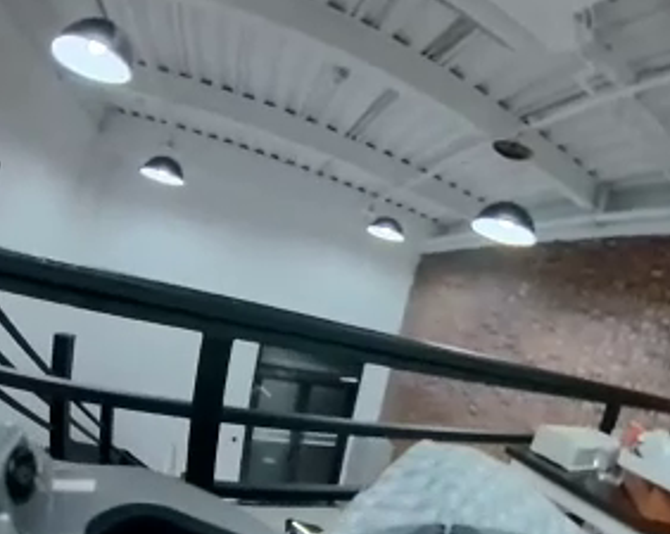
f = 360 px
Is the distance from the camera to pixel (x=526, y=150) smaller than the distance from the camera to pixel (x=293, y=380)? yes
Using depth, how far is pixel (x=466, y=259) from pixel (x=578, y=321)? about 8.0 ft
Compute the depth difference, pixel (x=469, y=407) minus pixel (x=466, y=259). about -3.9 ft
